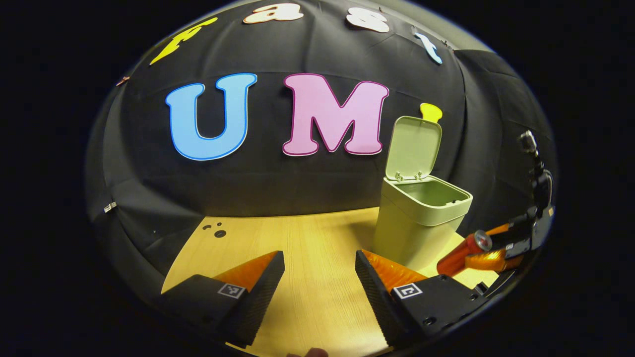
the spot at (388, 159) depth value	38 cm
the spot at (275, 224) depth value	63 cm
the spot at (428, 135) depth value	37 cm
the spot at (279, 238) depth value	55 cm
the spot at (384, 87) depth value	44 cm
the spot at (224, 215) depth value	60 cm
